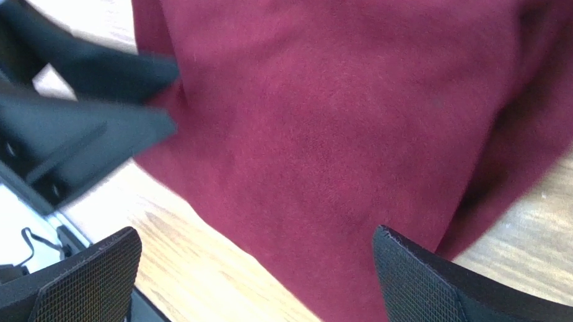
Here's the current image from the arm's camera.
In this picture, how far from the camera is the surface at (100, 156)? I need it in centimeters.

Approximately 21.3 centimetres.

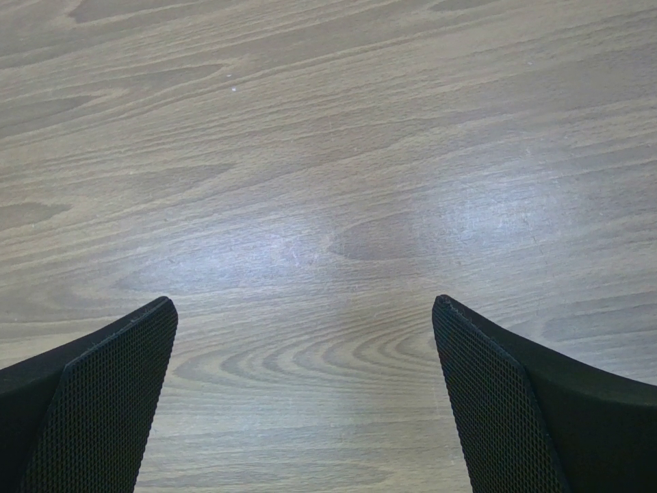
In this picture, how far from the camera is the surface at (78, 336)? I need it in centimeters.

Approximately 32.3 centimetres.

